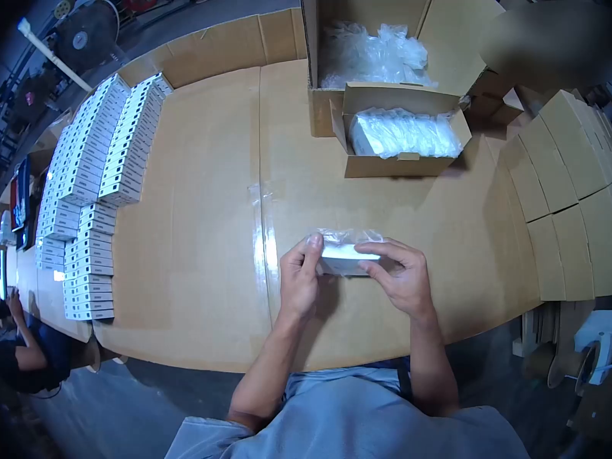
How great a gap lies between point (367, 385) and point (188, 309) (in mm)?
382

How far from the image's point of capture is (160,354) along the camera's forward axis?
416 millimetres

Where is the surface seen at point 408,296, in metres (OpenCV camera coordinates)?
(0.138, 0.090, 0.287)

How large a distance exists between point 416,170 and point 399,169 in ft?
0.137

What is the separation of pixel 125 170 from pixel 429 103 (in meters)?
0.672

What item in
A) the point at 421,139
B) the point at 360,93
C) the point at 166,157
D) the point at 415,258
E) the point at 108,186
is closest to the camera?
the point at 415,258

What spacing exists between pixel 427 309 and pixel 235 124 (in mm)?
547

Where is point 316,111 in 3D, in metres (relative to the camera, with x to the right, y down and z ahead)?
(0.018, -0.218, 0.397)

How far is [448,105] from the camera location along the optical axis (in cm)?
33.3

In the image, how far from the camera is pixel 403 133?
1.223ft

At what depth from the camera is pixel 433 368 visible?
11.50 inches

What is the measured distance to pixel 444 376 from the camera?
0.288m

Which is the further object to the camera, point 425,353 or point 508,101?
point 508,101

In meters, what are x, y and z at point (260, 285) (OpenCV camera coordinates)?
(-0.087, 0.108, 0.438)

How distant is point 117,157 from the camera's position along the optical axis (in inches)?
16.72

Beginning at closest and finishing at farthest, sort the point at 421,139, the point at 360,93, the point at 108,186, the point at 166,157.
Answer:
the point at 360,93 → the point at 421,139 → the point at 108,186 → the point at 166,157

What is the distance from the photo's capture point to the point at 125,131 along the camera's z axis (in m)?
0.441

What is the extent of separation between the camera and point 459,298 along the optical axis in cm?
39.2

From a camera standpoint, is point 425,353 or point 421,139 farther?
point 421,139

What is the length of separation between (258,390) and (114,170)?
57.3 cm

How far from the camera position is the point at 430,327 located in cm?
28.9

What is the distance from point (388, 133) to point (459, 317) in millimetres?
387
